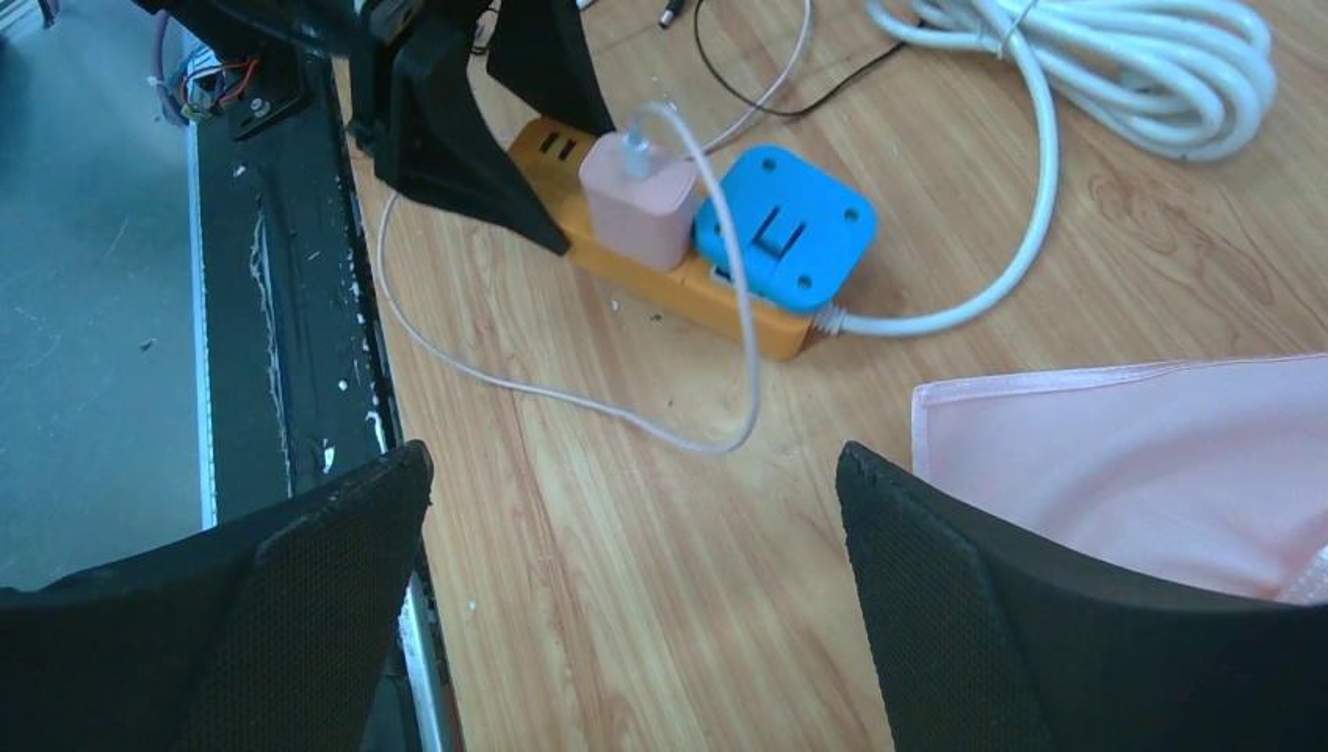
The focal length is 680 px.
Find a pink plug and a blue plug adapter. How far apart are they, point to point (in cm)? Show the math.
Pink plug: pixel (642, 207), depth ~ 24.9 cm
Blue plug adapter: pixel (804, 220), depth ~ 26.1 cm
Offset in the image plane ~ 6.2 cm
Depth offset = 26.1 - 24.9 = 1.2 cm
Distance = sqrt(offset in the image plane**2 + depth offset**2) = sqrt(6.2**2 + 1.2**2) = 6.3 cm
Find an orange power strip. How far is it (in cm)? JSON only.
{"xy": [685, 289], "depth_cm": 28.4}
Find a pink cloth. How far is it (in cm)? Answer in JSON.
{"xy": [1154, 462], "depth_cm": 24.5}
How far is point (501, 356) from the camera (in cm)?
36.5
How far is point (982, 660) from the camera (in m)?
0.083
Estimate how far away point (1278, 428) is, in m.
0.237
